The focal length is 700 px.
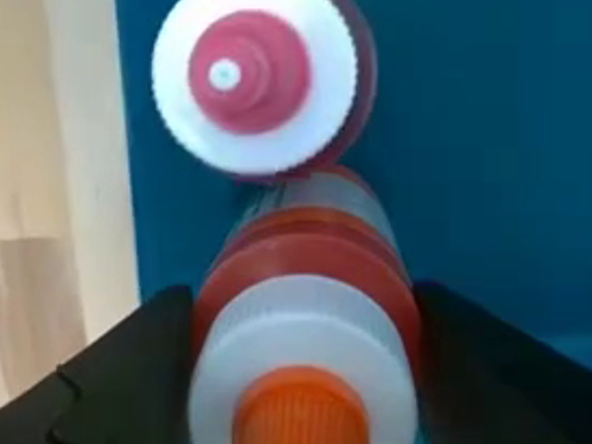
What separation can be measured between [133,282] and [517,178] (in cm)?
10.9

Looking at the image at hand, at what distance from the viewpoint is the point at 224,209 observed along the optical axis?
7.35 inches

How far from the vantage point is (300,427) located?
76 millimetres

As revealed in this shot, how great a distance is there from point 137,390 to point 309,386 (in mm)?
20

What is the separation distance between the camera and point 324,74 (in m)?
0.089

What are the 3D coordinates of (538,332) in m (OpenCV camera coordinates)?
(0.066, 0.030, 0.197)

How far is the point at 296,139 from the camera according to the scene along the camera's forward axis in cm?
9.1

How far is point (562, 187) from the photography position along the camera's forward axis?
190 mm

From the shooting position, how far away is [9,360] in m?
0.206

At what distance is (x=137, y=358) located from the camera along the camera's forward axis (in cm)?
7.8

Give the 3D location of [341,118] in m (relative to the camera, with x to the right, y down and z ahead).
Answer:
(0.006, -0.013, 0.090)

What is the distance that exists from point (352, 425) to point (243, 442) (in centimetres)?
1.2

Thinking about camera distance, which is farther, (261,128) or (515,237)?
(515,237)

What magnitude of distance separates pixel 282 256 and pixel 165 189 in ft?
0.329

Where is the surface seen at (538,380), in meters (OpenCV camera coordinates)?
(0.025, 0.016, 0.075)

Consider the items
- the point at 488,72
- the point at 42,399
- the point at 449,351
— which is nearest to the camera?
the point at 42,399

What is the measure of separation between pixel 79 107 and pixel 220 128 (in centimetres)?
11.3

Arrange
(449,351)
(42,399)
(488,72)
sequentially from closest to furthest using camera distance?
(42,399) < (449,351) < (488,72)

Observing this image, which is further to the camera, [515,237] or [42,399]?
[515,237]

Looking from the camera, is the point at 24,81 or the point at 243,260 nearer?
the point at 243,260

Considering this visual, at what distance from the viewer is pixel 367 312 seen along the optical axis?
0.282 ft

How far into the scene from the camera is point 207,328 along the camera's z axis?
0.092 m
